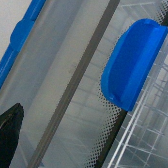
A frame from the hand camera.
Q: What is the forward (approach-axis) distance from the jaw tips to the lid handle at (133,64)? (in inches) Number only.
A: 2.9
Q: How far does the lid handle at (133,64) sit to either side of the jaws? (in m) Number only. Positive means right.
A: 0.036
